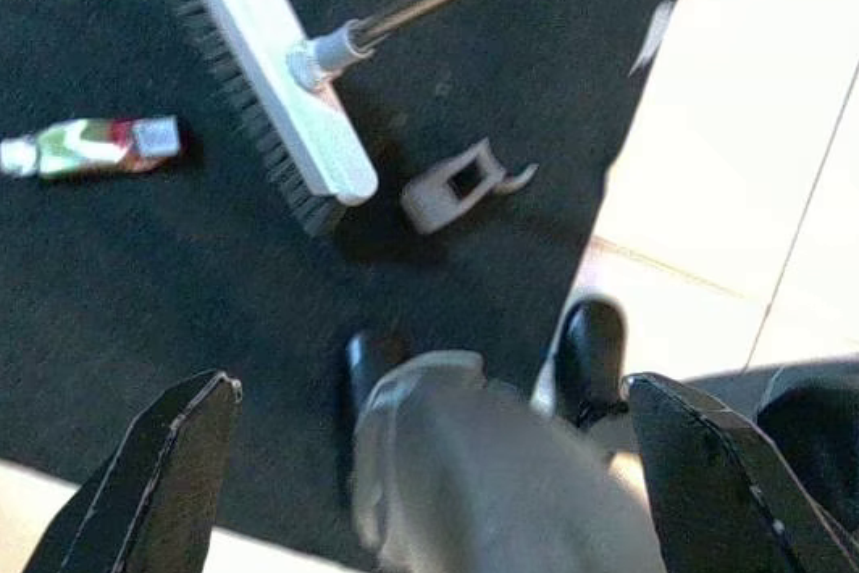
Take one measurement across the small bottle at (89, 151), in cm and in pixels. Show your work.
Physical size ≈ 4.7 cm
Endpoints: (87, 119), (91, 173)
Apparent size = √((91 − 87)² + (173 − 119)²) = 54 px
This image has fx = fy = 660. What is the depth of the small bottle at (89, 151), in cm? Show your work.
Depth = focal length × physical size ÷ apparent size = 660 × 4.7 ÷ 54 = 57.4 cm
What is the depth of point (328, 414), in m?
0.648
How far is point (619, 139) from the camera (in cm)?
68.7
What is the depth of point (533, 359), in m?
0.682
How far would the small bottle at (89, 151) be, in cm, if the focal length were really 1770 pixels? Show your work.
Depth = focal length × physical size ÷ apparent size = 1770 × 4.7 ÷ 54 = 154.1 cm
